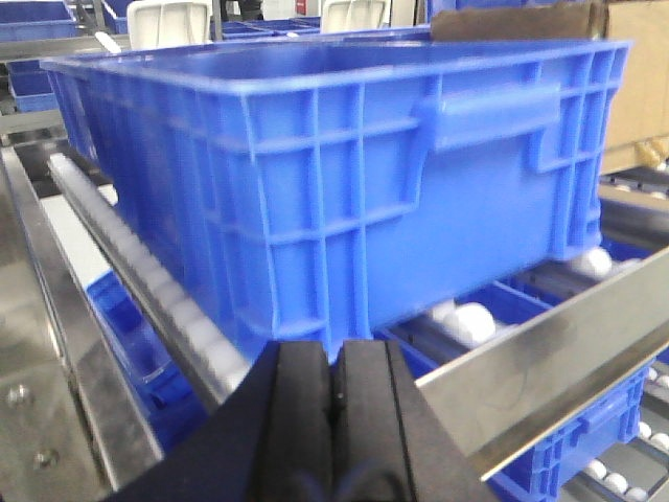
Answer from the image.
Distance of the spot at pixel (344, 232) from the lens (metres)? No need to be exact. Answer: 0.29 metres
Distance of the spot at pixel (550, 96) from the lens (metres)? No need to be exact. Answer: 0.32 metres
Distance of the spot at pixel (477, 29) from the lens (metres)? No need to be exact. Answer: 0.64 metres
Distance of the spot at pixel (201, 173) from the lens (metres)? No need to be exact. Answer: 0.30 metres
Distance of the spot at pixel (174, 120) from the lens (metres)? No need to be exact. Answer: 0.32 metres
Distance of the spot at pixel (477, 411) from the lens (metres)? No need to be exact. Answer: 0.29 metres
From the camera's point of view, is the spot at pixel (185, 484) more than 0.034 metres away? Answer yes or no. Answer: yes
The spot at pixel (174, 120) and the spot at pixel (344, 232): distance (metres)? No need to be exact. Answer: 0.13 metres
